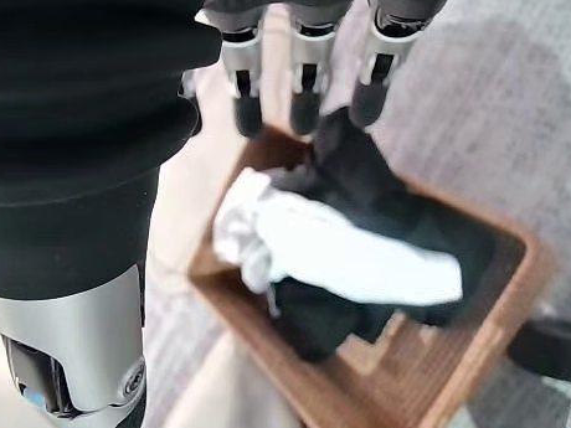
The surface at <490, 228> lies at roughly 379 mm from the camera.
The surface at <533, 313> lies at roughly 516 mm from the camera.
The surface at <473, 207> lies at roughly 373 mm from the camera.
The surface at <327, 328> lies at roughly 483 mm from the camera.
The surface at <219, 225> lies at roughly 538 mm from the camera.
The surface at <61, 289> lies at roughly 58 mm from the camera.
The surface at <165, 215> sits 1050 mm from the camera.
